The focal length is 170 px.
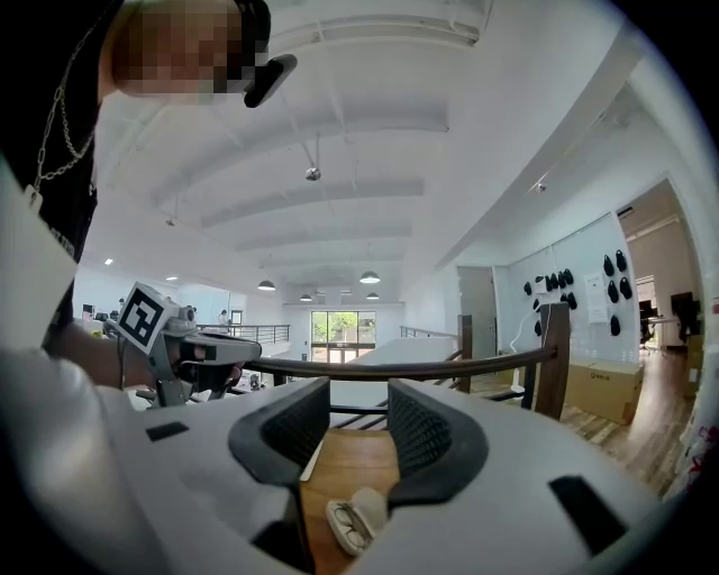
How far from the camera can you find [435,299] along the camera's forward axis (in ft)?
11.390

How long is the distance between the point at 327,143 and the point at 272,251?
3.662 meters

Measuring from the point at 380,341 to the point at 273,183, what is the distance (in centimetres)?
541.9

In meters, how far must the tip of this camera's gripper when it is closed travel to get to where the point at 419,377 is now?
0.720

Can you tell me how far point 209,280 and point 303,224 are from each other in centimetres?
333.5

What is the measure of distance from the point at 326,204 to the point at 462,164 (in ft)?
8.584

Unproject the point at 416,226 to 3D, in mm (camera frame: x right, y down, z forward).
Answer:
(1275, -1555, 3672)

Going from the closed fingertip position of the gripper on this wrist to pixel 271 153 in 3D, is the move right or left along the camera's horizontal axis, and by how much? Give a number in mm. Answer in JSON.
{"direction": "left", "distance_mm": 1300}

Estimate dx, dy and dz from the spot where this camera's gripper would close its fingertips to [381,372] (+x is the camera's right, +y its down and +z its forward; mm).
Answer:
(97, 299, 608)

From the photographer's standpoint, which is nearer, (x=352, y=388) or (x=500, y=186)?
(x=500, y=186)

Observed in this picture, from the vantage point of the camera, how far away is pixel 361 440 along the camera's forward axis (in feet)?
1.820

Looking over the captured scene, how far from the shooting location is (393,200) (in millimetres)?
3158

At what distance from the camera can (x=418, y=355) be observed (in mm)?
2071

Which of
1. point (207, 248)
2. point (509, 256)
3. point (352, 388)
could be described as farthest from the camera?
point (207, 248)

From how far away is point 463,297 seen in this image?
10.041 feet

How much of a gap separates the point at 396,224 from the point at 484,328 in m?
3.089

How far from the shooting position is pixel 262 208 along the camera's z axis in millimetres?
3066

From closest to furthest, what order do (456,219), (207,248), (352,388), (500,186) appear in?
(500,186), (456,219), (352,388), (207,248)

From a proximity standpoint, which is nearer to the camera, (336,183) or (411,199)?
(336,183)

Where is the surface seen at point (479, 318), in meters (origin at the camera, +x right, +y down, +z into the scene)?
(2.349, 0.497, 2.968)

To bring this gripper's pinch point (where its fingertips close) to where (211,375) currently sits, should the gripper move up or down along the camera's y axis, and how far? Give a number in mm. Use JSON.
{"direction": "down", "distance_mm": 61}

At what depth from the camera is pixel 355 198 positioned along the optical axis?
2969 millimetres

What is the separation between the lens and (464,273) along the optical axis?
10.311 feet

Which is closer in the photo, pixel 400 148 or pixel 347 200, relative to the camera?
pixel 400 148

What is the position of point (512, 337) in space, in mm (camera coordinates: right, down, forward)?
(3062, 890, 2696)

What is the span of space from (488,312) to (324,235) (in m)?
4.225

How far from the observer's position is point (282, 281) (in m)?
6.282
